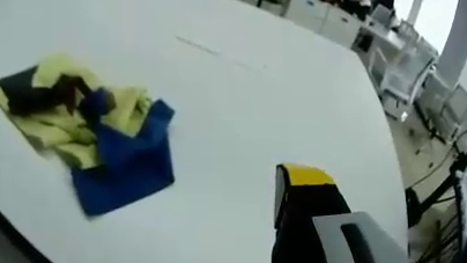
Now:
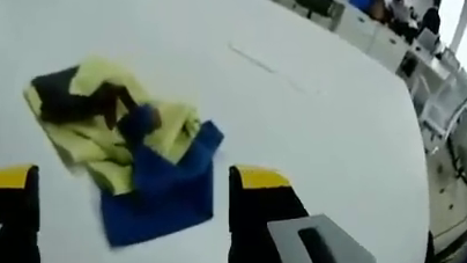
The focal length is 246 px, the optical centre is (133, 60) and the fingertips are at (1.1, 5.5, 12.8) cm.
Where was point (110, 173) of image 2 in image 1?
[77, 152]
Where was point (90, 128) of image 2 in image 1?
[54, 116]
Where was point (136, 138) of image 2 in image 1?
[94, 118]
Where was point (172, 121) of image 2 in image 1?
[125, 101]
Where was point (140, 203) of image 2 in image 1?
[107, 174]
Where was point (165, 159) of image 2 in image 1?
[123, 134]
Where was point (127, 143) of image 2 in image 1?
[88, 124]
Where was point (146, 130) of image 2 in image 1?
[102, 111]
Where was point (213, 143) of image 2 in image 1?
[165, 117]
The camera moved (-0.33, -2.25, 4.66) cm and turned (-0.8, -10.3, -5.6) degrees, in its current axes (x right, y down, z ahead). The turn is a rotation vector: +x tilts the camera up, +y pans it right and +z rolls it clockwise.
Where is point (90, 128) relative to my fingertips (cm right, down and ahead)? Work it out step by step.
In image 1: (54, 116)
Lens distortion: small
With the camera's turn undone = (54, 116) rotated by (0.8, 10.3, 5.6) degrees = (96, 105)
Parallax in y = 105 - 128 = -23 px
Pixels from centre = 105 - 60 = 45 px
Depth = (focal length * move down - pixels from centre * move ahead) / parallax = (246 * (-2.25) - 45 * 4.66) / (-23) = (-553.5 - 209.7) / (-23) = -763.2 / (-23) = 33.2 cm
Right of the camera ≈ -5.9 cm
Down from the camera ≈ 9.5 cm
From the fingertips = (right, down, depth) - fingertips = (-5.9, 9.5, 33.2) - (1.1, 5.5, 12.8) = (-7.0, 4.0, 20.4) cm
Between the fingers? no
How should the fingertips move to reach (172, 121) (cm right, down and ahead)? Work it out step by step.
In image 1: (125, 101)
Lens distortion: small
With the camera's turn undone = (125, 101) rotated by (0.8, 10.3, 5.6) degrees = (166, 99)
Parallax in y = 99 - 121 = -22 px
Pixels from centre = 99 - 60 = 39 px
Depth = (focal length * move down - pixels from centre * move ahead) / parallax = (246 * (-2.25) - 39 * 4.66) / (-22) = (-553.5 - 181.74) / (-22) = -735.24 / (-22) = 33.4 cm
Right of the camera ≈ 5.6 cm
Down from the camera ≈ 8.5 cm
From the fingertips = (right, down, depth) - fingertips = (5.6, 8.5, 33.4) - (1.1, 5.5, 12.8) = (4.5, 3.0, 20.6) cm
Between the fingers? no
